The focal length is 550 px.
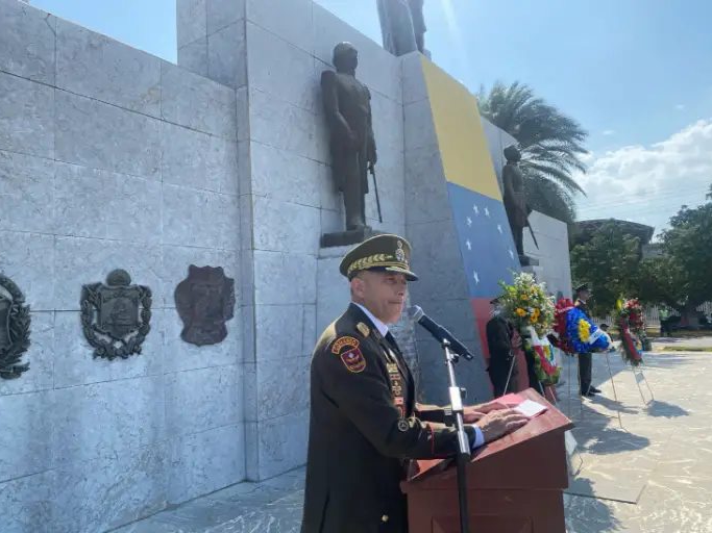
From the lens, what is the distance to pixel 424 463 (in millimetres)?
1877

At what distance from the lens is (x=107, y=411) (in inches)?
163

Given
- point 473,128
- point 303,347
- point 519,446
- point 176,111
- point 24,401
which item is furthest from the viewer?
point 473,128

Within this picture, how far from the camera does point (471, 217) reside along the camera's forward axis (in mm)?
8342

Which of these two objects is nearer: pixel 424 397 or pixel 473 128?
pixel 424 397

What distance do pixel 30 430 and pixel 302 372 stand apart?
2.63m

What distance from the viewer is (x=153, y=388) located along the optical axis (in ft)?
14.8

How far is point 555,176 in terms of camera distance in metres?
18.6

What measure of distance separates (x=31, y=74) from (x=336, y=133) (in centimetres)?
329

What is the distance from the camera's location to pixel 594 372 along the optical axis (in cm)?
1246

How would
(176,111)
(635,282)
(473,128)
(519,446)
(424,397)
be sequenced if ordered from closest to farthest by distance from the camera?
(519,446), (176,111), (424,397), (473,128), (635,282)

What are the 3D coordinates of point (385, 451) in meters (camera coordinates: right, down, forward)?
(0.09, 0.58, 1.73)

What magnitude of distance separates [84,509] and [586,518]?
369cm

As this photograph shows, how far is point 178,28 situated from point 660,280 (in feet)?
88.9

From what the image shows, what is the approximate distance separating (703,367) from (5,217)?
13.3 meters

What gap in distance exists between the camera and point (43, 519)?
12.2 feet

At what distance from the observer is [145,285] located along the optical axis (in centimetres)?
449

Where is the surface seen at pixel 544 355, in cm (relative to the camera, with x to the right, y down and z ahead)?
(209, 99, 612)

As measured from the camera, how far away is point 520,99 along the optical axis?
18.6 metres

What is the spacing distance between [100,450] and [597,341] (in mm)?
5712

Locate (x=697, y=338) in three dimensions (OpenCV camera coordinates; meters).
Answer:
(14.25, 3.02, 23.03)

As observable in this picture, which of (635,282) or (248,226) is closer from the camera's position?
(248,226)

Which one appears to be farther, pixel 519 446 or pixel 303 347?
pixel 303 347
